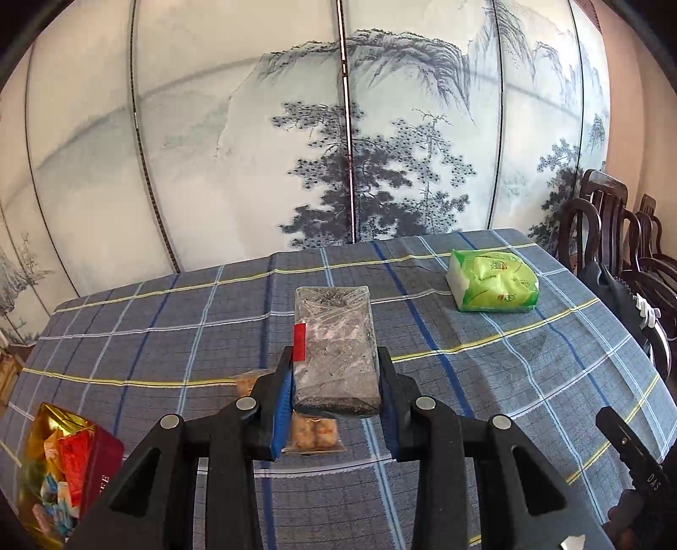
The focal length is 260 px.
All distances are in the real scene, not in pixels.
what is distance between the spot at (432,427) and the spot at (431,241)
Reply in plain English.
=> Best guess: 20 inches.
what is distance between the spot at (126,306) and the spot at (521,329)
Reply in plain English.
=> Best guess: 28 inches.
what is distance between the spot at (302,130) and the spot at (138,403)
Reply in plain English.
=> Best guess: 23 inches.
